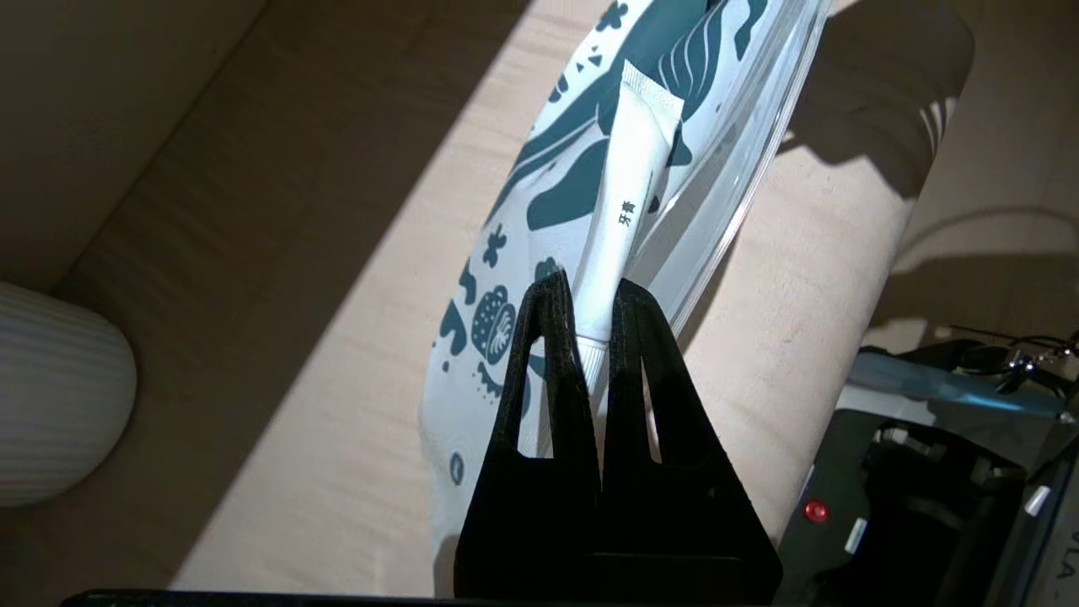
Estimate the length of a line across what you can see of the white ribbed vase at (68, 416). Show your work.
Actual size ≈ 8.0 cm
Opposite edges: (68, 303), (68, 488)
Size in the image = 488 − 303 = 185 px
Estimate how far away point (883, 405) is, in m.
0.678
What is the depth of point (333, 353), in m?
0.247
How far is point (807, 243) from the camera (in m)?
0.232
